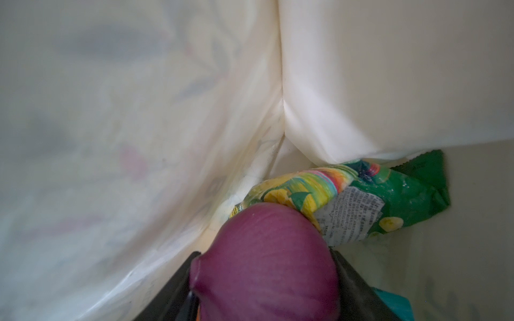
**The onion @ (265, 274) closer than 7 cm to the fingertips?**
Yes.

